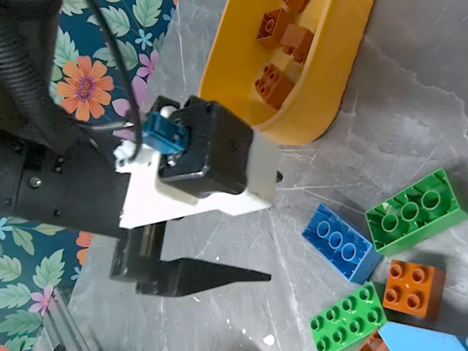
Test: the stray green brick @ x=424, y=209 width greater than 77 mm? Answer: no
